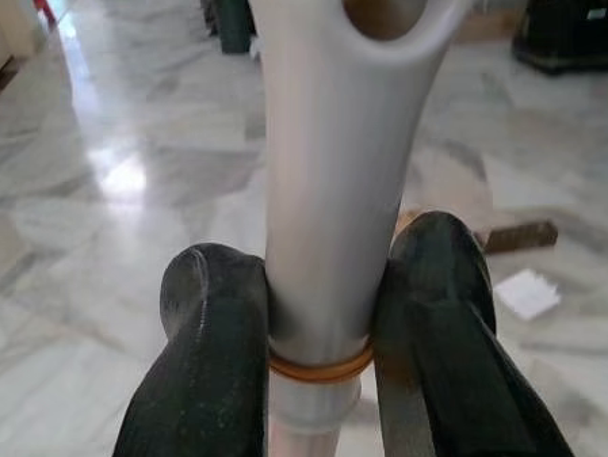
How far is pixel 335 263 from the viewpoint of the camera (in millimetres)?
85

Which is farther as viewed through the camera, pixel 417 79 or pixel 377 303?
pixel 377 303

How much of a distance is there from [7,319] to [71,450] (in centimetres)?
39.7

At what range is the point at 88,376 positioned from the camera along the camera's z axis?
3.340ft

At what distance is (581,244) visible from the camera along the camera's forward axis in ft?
3.959

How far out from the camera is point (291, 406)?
10.6 centimetres

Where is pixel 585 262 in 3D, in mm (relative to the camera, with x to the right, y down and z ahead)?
(583, 71, 1164)

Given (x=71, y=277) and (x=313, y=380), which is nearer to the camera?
(x=313, y=380)

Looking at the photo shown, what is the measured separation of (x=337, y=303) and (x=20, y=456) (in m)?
1.012

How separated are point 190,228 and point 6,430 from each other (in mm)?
602

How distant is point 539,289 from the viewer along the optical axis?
3.548 feet

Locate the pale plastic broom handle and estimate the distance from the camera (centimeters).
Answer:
(321, 191), 7.6 centimeters

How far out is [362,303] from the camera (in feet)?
0.303

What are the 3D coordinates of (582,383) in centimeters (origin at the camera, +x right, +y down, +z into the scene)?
(46.9, 26.0, 93.7)

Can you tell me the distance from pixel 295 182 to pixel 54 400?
1.061 m

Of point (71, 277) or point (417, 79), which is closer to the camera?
point (417, 79)

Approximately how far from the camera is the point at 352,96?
67 mm

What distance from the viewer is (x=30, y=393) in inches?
39.12
